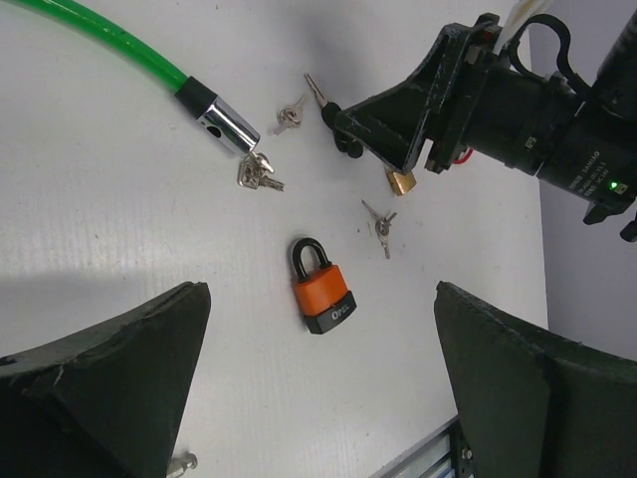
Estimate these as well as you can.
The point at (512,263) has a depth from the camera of 604 mm.
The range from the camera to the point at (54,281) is 203 mm.
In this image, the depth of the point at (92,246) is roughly 215 mm.
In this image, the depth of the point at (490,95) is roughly 243 mm.
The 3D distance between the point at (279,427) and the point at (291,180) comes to 191 mm.
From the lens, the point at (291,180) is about 313 mm away.
